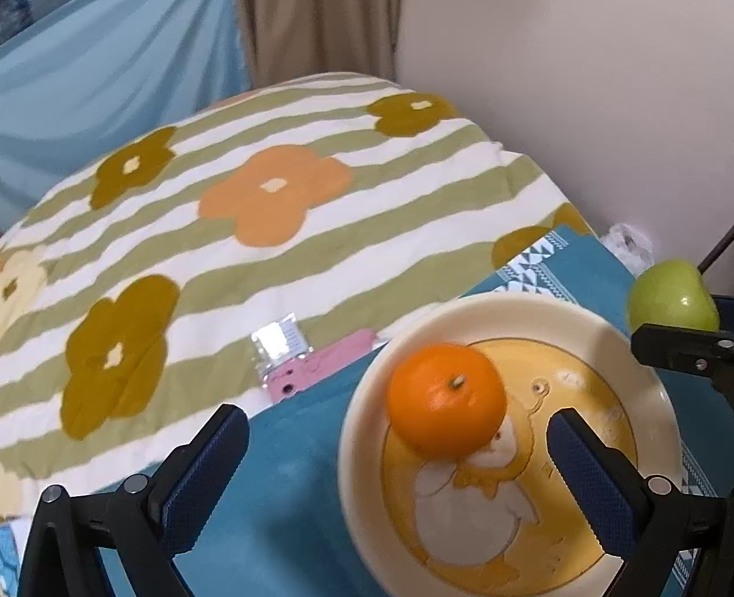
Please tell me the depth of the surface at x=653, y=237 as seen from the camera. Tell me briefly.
It's about 578 mm away.
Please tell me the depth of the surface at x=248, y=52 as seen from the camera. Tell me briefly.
It's about 944 mm away.
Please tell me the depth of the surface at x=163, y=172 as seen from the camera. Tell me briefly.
It's about 687 mm away.
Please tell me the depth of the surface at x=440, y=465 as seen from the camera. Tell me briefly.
It's about 174 mm away.
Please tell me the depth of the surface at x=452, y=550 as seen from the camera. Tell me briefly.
It's about 145 mm away.
